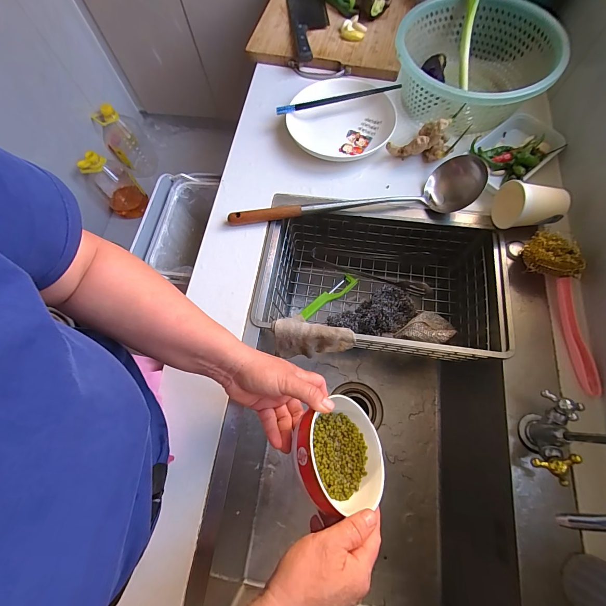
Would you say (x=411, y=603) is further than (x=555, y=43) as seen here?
No

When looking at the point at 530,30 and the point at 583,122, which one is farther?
the point at 530,30

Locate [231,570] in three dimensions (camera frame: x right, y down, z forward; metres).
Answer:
(-0.120, 0.450, 0.514)

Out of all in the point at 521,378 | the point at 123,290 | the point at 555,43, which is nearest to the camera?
the point at 123,290

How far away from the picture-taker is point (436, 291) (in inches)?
22.74

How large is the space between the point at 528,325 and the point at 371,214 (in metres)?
0.293

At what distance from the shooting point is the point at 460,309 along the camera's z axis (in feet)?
1.832

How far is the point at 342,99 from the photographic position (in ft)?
1.939

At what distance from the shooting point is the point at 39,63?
114.4 centimetres

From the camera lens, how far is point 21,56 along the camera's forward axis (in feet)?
3.589

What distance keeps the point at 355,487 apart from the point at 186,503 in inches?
8.31

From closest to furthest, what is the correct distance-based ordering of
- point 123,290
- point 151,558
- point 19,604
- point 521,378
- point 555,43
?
point 19,604 < point 123,290 < point 151,558 < point 521,378 < point 555,43

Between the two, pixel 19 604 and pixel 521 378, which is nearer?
pixel 19 604

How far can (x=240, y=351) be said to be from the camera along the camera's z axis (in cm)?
32.9

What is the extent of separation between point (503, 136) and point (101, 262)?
0.699 meters

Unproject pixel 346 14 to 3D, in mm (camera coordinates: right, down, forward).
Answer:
(104, -680, 721)

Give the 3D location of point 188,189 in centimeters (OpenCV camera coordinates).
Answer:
(-24.8, -24.5, 66.1)

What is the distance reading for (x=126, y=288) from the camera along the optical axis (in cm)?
30.6

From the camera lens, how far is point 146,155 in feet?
5.394

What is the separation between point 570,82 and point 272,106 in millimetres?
570

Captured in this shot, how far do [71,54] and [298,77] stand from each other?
46.39 inches

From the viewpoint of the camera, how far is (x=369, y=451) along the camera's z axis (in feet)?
1.220

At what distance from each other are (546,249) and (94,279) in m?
0.577
